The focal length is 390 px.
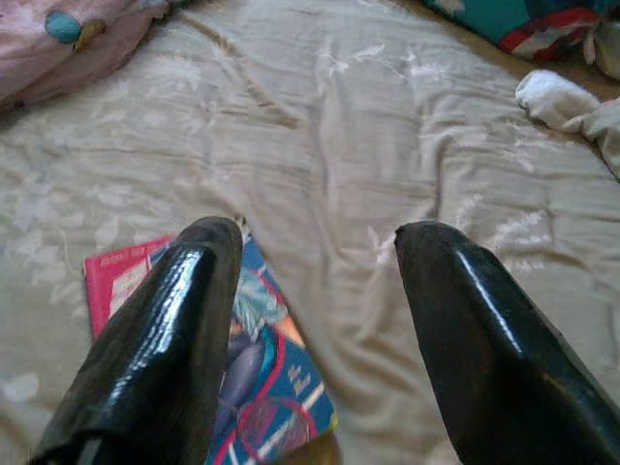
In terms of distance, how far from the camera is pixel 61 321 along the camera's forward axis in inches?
12.09

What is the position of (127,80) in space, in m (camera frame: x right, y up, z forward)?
(-0.246, 0.200, 0.525)

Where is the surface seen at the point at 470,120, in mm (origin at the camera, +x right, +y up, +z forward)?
(238, 157, 563)

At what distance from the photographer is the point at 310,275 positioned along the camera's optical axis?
0.36 m

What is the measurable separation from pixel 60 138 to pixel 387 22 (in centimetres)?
58.1

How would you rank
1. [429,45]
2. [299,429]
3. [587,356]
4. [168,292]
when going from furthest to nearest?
[429,45] > [587,356] > [299,429] > [168,292]

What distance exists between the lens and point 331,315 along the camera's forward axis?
1.101 ft

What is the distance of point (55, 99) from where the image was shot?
1.578ft

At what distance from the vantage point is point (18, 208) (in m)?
0.38

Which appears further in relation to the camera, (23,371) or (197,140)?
(197,140)

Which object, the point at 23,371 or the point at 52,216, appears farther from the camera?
the point at 52,216

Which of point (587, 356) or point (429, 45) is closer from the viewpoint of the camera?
point (587, 356)

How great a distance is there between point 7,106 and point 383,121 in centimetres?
46.5

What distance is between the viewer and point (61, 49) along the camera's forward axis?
0.47 metres

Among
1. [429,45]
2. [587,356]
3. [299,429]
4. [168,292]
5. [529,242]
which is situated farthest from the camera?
[429,45]

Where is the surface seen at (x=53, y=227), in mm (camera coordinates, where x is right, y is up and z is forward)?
(-241, 1, 365)

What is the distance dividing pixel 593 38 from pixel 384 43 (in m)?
0.34

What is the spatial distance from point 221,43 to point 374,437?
23.09 inches

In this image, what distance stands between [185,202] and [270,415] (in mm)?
230

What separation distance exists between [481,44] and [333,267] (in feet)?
1.87

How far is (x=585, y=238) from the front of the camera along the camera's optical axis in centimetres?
43.4

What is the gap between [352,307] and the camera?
34.3 cm

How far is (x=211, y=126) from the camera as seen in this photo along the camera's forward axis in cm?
48.9
